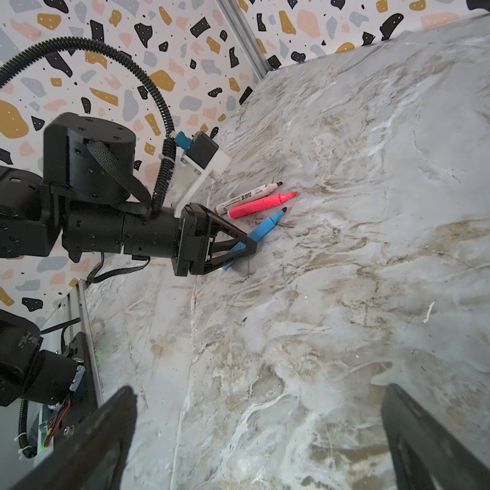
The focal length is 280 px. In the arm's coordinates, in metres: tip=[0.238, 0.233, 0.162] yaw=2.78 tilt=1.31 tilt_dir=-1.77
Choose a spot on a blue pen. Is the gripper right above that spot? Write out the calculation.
Blue pen: at (266, 225)
Going straight down, the gripper lands at: (376, 465)
Offset right in the picture ≈ -0.065 m
Offset up in the picture ≈ 0.248 m
Picture right, in the arm's axes = (cos(yaw), sin(yaw)) = (cos(2.78), sin(2.78)) = (-0.935, 0.354)
Picture up, in the arm's axes = (-sin(yaw), cos(yaw)) = (-0.354, -0.935)
Move = offset right × picture right + offset up × picture up = -0.065 × (-0.935, 0.354) + 0.248 × (-0.354, -0.935) = (-0.027, -0.255) m
New position = tip + move = (0.238, 0.233) + (-0.027, -0.255) = (0.211, -0.022) m
Distance to move = √((-0.027)² + (-0.255)²) = 0.256 m
Lined up (within 0.02 m)? 0.256 ≥ 0.02, so no
